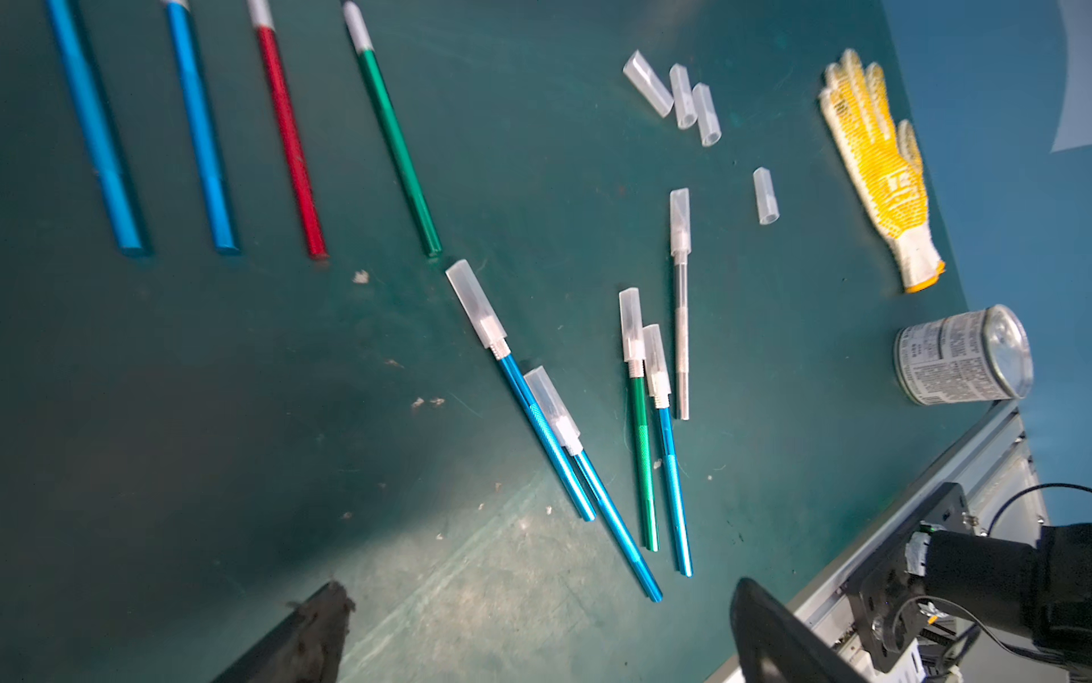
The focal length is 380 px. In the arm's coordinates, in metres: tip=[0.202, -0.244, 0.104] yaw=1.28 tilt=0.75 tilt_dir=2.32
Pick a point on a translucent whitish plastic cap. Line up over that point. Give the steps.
Translucent whitish plastic cap: pixel (555, 411)
Spot straight below the gripper: (458, 510)
Error right in the image ~ 0.047 m
Error up in the image ~ 0.042 m
Image right, in the arm's axes = (cos(yaw), sin(yaw)) = (cos(1.28), sin(1.28)) = (0.287, 0.958)
Image up, in the arm's axes = (-sin(yaw), cos(yaw)) = (-0.958, 0.287)
Move = error right * image right + error up * image up = 0.047 * (0.287, 0.958) + 0.042 * (-0.958, 0.287) = (-0.027, 0.057) m
Target = tip + move = (0.202, -0.244) + (-0.027, 0.057) = (0.175, -0.187) m
Length of the move = sqrt((-0.027)**2 + 0.057**2) = 0.063 m
Lined up to begin with (within 0.02 m)? 0.063 >= 0.02, so no
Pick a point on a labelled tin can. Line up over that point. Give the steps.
Labelled tin can: pixel (961, 357)
Spot straight below the gripper: (458, 510)
Error right in the image ~ 0.402 m
Error up in the image ~ 0.087 m
Image right, in the arm's axes = (cos(yaw), sin(yaw)) = (cos(1.28), sin(1.28)) = (0.287, 0.958)
Image up, in the arm's axes = (-sin(yaw), cos(yaw)) = (-0.958, 0.287)
Move = error right * image right + error up * image up = 0.402 * (0.287, 0.958) + 0.087 * (-0.958, 0.287) = (0.032, 0.410) m
Target = tip + move = (0.202, -0.244) + (0.032, 0.410) = (0.234, 0.166) m
Length of the move = sqrt(0.032**2 + 0.410**2) = 0.411 m
Lined up to begin with (within 0.02 m)? 0.411 >= 0.02, so no
